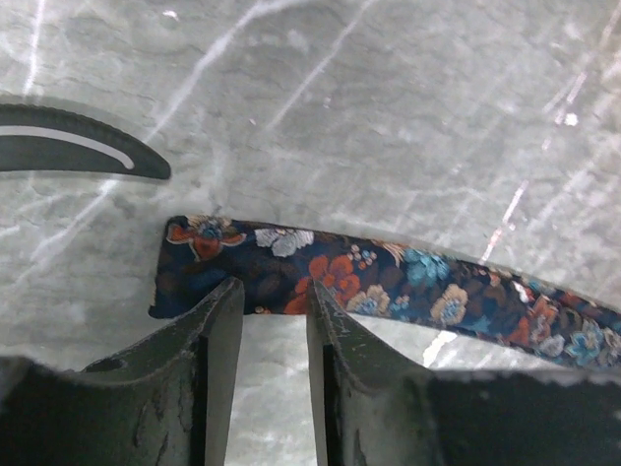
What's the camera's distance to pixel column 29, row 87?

11.2 cm.

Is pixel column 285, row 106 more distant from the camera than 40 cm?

No.

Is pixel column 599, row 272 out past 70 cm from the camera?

No.

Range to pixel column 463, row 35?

17.2 cm.

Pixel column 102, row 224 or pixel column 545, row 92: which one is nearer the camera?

Pixel column 102, row 224.

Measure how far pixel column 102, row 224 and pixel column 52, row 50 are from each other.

5.2 cm.

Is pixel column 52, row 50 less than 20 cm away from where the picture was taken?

Yes.

